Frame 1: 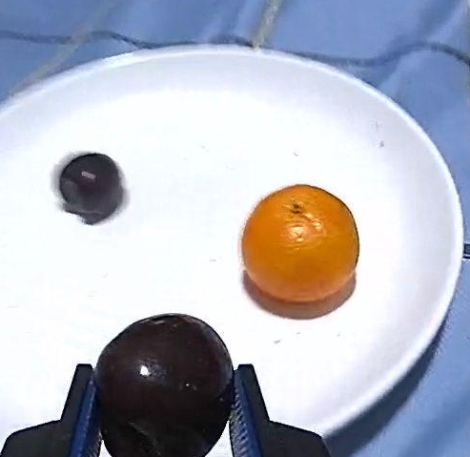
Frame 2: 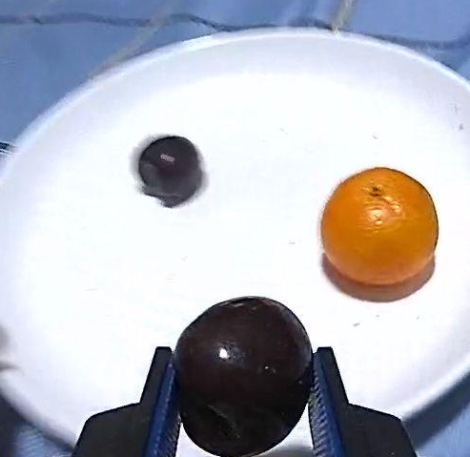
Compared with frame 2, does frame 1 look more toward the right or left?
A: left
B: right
B
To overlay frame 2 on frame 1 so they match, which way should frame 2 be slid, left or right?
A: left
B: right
A
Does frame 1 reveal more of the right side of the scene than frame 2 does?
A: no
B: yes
B
